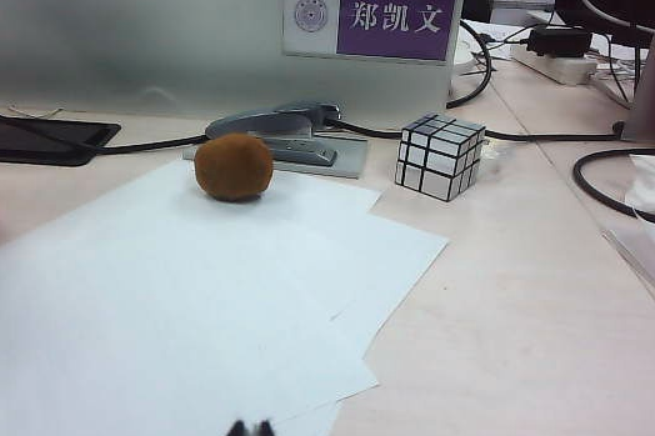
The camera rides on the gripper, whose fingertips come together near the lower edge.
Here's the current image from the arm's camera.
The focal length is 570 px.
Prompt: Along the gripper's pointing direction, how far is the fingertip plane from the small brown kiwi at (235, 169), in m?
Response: 0.365 meters.

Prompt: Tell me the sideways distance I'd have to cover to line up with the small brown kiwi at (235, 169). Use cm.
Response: From here, 5.6 centimeters left.

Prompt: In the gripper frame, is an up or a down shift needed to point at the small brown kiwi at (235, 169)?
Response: Shift down.

